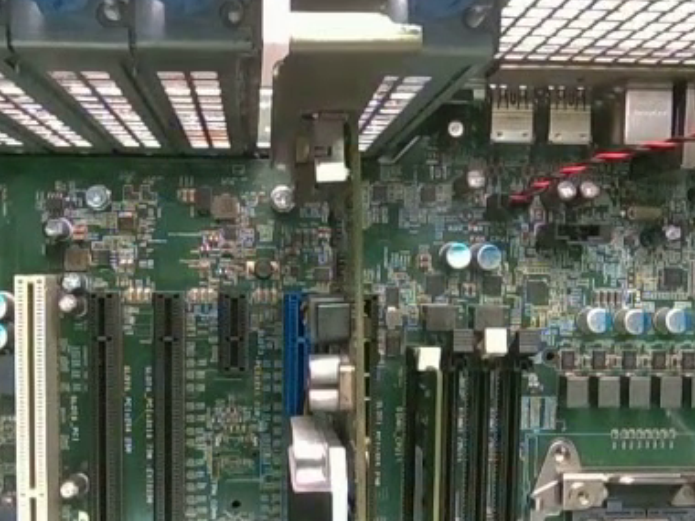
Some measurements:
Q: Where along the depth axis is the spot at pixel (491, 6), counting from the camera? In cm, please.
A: 12.8 cm
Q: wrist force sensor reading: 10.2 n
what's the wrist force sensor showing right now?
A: the wrist force sensor is showing 10.2 n.
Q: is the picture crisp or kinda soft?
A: it's a bit soft and grainy, so the fine details are hard to make out.
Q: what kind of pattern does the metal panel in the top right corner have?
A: it has a mesh or grid pattern with lots of small openings.
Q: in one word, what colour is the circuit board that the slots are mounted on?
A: green
